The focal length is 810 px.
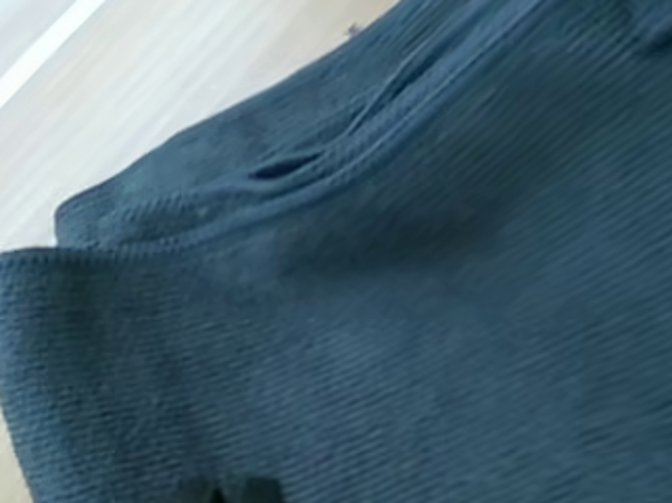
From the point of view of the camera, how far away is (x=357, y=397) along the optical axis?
18.4 centimetres

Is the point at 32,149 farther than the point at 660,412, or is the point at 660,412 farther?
the point at 32,149

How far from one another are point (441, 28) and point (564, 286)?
0.083m

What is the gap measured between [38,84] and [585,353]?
0.231 m

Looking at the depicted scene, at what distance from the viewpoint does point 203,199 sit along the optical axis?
0.203 metres

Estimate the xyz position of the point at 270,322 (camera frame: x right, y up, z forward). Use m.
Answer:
(-0.016, -0.017, 0.195)

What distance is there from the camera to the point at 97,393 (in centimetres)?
18.2

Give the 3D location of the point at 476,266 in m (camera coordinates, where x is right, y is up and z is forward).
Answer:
(0.032, -0.004, 0.188)

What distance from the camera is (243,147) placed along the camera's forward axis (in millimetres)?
223

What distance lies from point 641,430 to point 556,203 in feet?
0.188

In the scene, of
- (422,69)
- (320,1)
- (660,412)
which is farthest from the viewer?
(320,1)

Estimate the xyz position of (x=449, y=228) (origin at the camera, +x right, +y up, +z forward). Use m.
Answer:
(0.027, 0.005, 0.191)

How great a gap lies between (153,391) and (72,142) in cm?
13.5

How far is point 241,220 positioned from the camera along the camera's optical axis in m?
0.196

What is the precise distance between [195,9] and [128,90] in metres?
0.037

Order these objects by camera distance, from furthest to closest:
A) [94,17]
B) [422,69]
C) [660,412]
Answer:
[94,17] > [422,69] > [660,412]

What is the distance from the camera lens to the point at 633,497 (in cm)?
15.7

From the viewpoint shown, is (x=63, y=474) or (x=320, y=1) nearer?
(x=63, y=474)

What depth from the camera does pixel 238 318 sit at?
196 millimetres

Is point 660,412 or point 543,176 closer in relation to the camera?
point 660,412

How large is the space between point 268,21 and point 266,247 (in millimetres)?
109

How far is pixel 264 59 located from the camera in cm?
26.8

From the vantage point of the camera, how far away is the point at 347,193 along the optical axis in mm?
191
